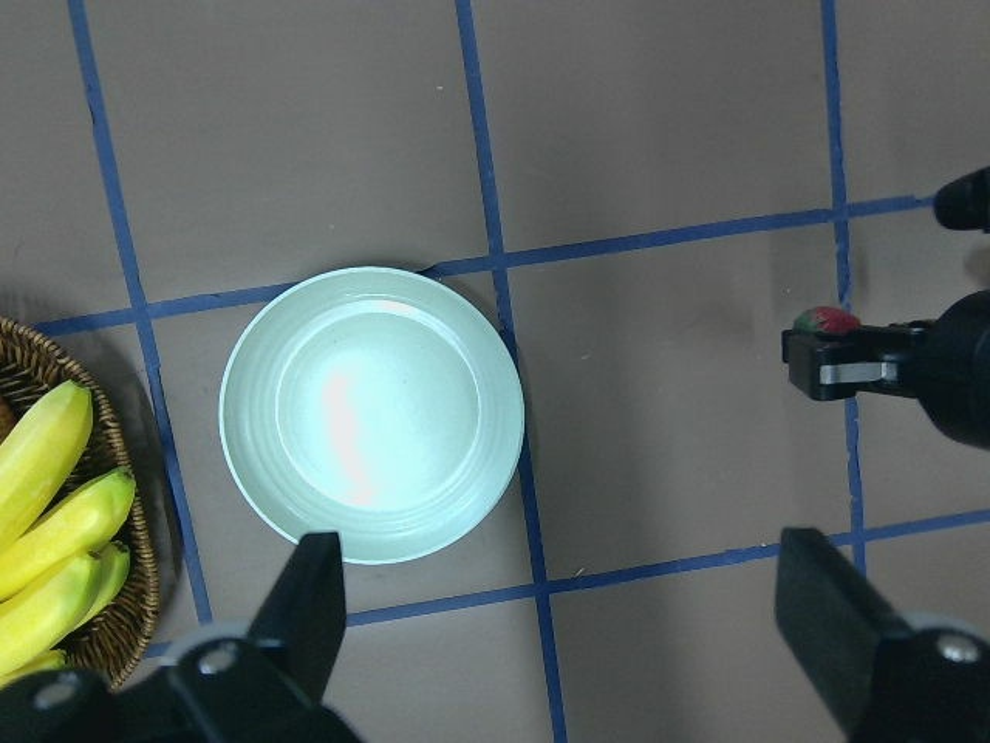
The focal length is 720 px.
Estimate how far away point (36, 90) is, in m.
0.446
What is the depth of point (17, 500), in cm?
41.3
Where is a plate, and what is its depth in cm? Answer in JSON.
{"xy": [373, 390], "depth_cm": 48.6}
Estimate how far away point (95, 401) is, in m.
0.442
